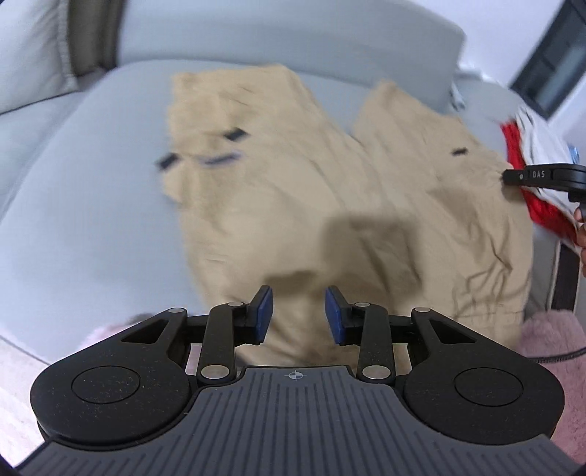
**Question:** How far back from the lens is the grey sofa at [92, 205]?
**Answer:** 246 millimeters

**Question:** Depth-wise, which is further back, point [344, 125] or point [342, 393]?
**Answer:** point [344, 125]

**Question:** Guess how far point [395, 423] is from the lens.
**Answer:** 42 millimeters

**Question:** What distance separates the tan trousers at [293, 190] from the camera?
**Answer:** 299 millimeters

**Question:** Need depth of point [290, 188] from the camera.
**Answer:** 301 millimeters

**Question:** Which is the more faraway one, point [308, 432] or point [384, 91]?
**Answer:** point [384, 91]

